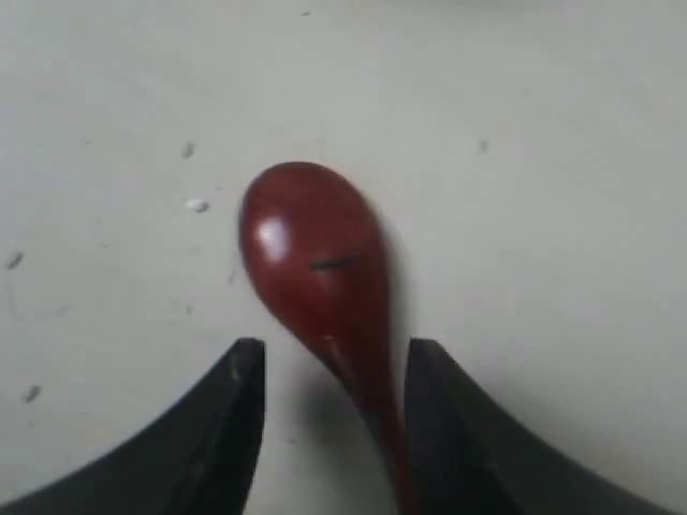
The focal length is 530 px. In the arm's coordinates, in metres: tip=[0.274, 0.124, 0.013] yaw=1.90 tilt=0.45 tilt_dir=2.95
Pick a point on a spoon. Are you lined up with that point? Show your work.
Spoon: pixel (313, 251)
Going straight down, the gripper lands at: (320, 357)
Offset right in the image ≈ -0.003 m
Offset up in the image ≈ 0.028 m
Image right, in the arm's axes = (cos(yaw), sin(yaw)) = (cos(1.90), sin(1.90)) = (-0.323, 0.946)
Image up, in the arm's axes = (-sin(yaw), cos(yaw)) = (-0.946, -0.323)
Move = offset right · image right + offset up · image up = -0.003 · (-0.323, 0.946) + 0.028 · (-0.946, -0.323) = (-0.026, -0.012) m
Target = tip + move = (0.274, 0.124) + (-0.026, -0.012) = (0.248, 0.112) m
Length of the move = √((-0.026)² + (-0.012)²) = 0.029 m
Lined up (within 0.02 m)? 0.029 ≥ 0.02, so no
